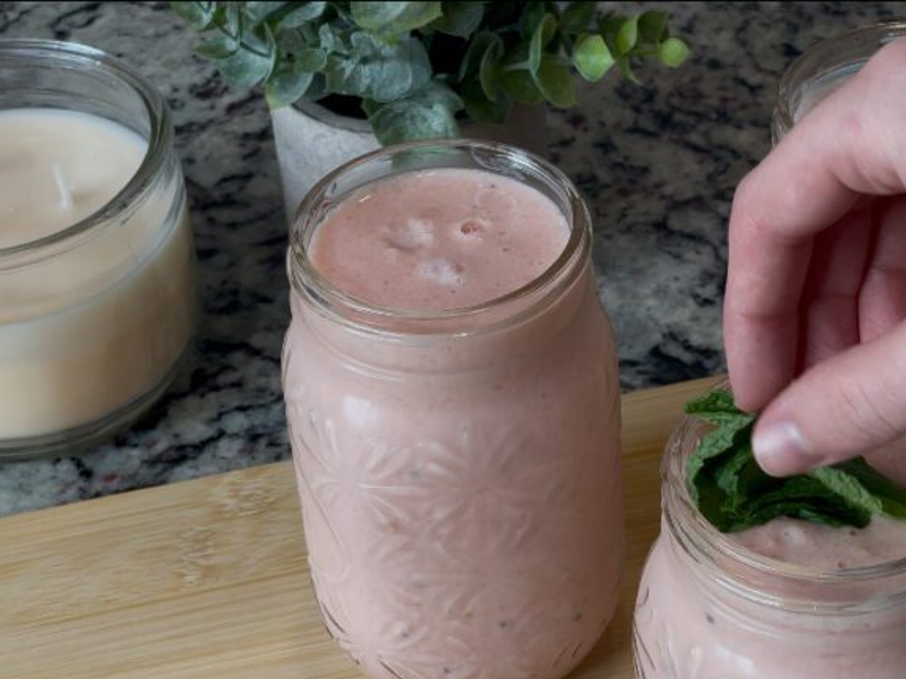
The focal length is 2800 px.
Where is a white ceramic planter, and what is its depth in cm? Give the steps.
Location: (352, 136)
Edge pixels: (273, 149), (545, 123)
Span in the image = sqrt((545 - 273)^2 + (149 - 123)^2) = 273 px
Actual span: about 7.6 cm
Distance from the camera = focal length * actual span / span in the image = 2800 * 7.6 / 273 = 77.9 cm
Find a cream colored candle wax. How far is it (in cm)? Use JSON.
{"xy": [27, 294], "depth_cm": 73.3}
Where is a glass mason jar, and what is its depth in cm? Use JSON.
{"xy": [458, 455], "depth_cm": 64.5}
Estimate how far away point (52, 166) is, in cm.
77.5
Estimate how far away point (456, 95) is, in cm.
74.8
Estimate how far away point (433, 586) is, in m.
0.667
